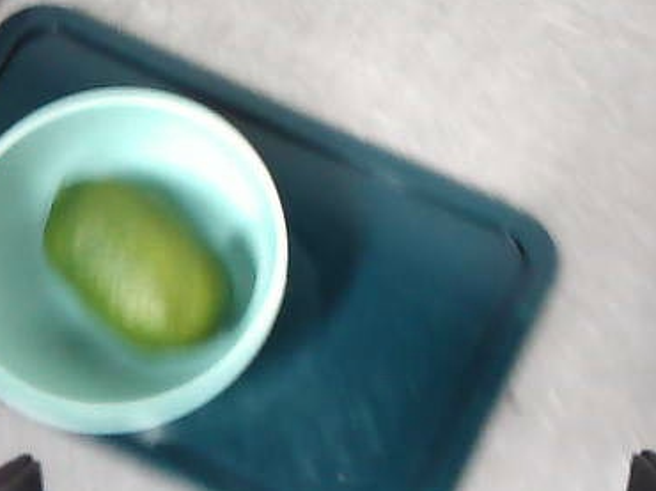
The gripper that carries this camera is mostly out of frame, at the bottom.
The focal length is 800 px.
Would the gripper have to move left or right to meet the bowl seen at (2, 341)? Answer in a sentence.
In the photo, the bowl is found to the left of the gripper.

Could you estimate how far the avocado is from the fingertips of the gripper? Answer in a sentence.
The gap from the gripper tips to the avocado is around 7.0 inches.

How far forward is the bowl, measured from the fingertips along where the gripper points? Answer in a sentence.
For the fingertips to be even with the bowl, the arm must advance 6.0 inches.

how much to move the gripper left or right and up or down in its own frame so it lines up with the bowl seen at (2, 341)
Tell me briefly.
Shift 4.6 inches to the left and 1.9 inches down.

